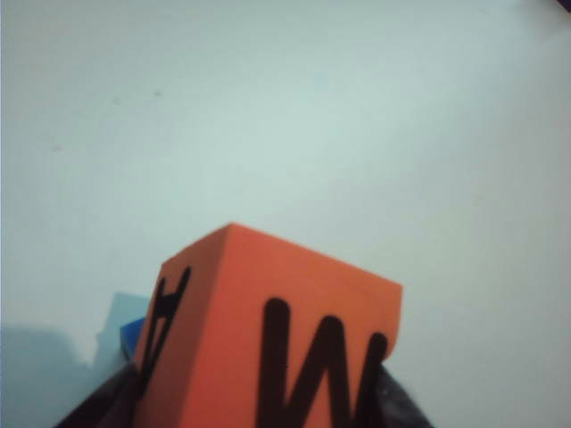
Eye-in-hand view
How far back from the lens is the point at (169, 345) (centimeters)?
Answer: 8.8
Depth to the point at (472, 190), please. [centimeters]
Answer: 28.9
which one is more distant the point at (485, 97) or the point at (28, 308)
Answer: point at (485, 97)
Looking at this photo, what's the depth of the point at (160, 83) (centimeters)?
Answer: 23.0
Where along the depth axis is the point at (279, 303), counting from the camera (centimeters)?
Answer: 8.6
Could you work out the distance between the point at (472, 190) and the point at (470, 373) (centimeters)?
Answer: 12.5
